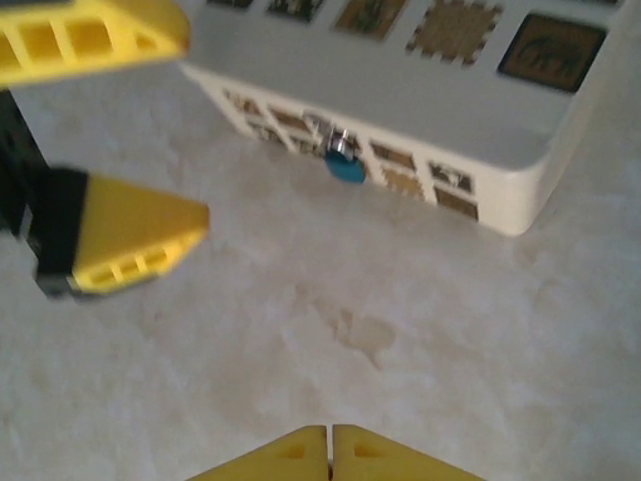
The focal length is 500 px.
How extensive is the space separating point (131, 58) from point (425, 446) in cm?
23.8

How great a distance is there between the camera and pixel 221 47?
0.317 metres

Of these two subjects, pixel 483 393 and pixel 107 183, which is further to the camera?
pixel 483 393

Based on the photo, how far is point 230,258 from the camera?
0.357 m

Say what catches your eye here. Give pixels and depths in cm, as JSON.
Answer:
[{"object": "small blue padlock", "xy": [342, 160], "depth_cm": 31.7}, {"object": "white box", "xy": [424, 84], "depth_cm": 25.6}, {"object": "faint stain", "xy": [355, 329], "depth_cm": 30.8}]

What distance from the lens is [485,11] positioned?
25.9 centimetres

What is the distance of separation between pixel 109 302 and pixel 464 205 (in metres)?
0.270

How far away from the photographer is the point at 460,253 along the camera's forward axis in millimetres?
304

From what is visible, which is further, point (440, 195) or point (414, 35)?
point (440, 195)

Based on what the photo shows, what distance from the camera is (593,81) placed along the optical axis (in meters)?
0.245

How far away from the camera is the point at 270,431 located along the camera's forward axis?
0.987 ft

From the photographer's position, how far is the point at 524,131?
0.748 ft

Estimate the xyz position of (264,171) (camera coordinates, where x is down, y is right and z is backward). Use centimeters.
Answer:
(-5.2, -4.2, -37.6)

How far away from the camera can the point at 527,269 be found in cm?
28.8

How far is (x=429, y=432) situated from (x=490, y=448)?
3.3 cm

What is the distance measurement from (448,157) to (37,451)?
34.8cm

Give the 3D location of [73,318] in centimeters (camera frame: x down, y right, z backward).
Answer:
(6.1, -19.4, -38.4)

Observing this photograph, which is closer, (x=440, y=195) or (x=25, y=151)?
(x=25, y=151)
